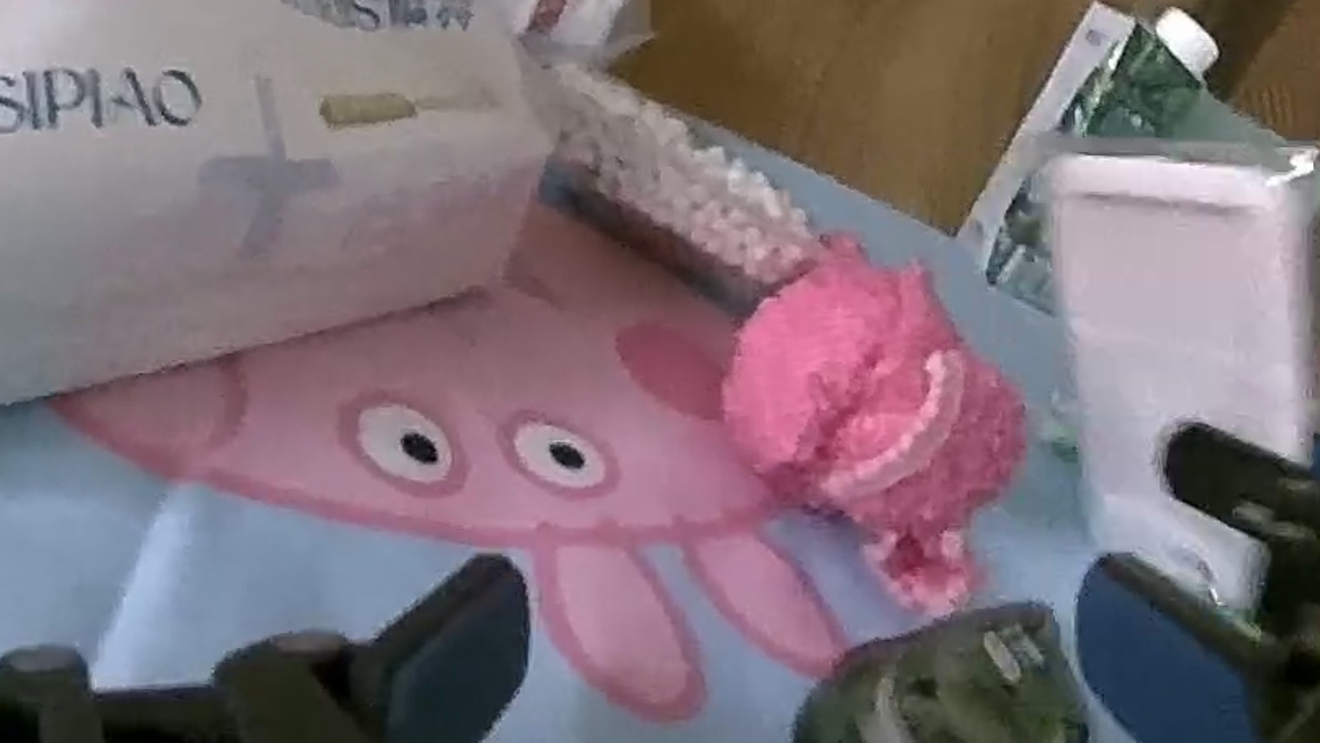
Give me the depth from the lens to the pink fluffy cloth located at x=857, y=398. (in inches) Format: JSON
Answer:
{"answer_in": 9.0}
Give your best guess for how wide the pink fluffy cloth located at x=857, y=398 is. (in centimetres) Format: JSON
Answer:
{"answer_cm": 5.8}
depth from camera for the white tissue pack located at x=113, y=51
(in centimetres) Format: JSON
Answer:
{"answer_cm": 14.9}
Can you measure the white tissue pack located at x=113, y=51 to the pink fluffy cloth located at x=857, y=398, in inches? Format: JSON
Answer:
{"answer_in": 5.6}
